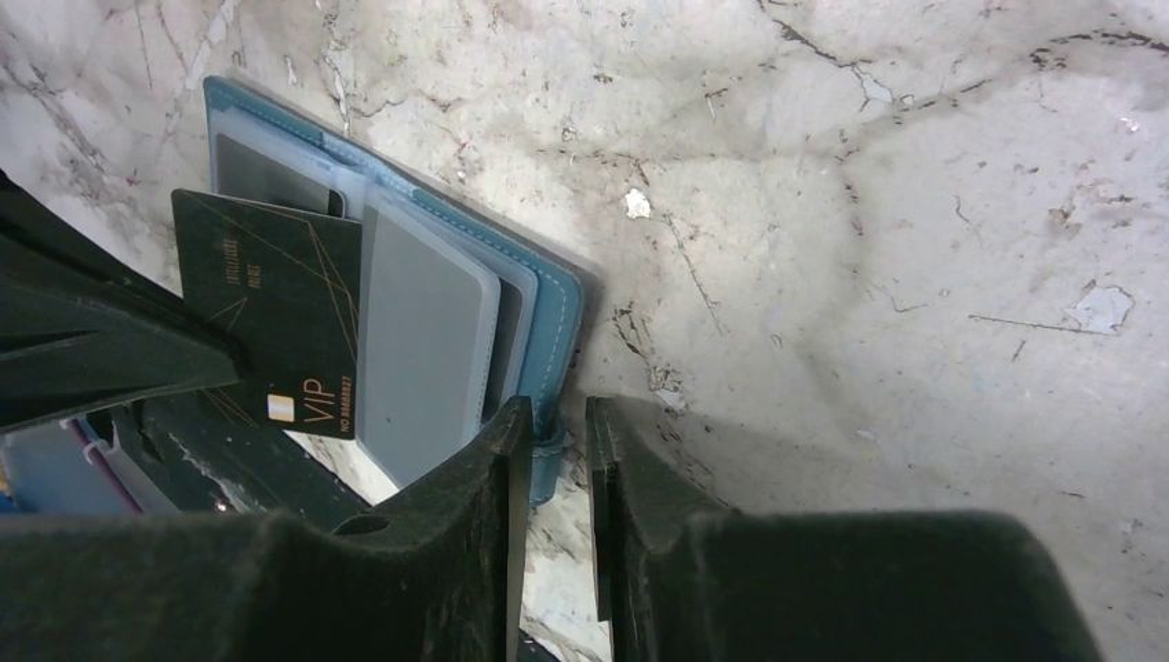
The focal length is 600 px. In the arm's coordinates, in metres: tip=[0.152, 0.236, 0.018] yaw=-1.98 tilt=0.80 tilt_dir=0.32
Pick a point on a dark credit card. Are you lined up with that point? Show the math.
Dark credit card: at (269, 258)
Going straight down, the gripper lands at: (568, 404)
Error right in the image ≈ -0.095 m
Error up in the image ≈ 0.031 m
Image right, in the arm's axes = (cos(yaw), sin(yaw)) = (cos(-1.98), sin(-1.98)) = (-0.398, -0.917)
Image up, in the arm's axes = (-sin(yaw), cos(yaw)) = (0.917, -0.398)
Move = error right · image right + error up · image up = -0.095 · (-0.398, -0.917) + 0.031 · (0.917, -0.398) = (0.066, 0.075) m
New position = tip + move = (0.152, 0.236) + (0.066, 0.075) = (0.218, 0.311) m
Distance to move = √(0.066² + 0.075²) = 0.100 m
Lined up (within 0.02 m)? 0.100 ≥ 0.02, so no
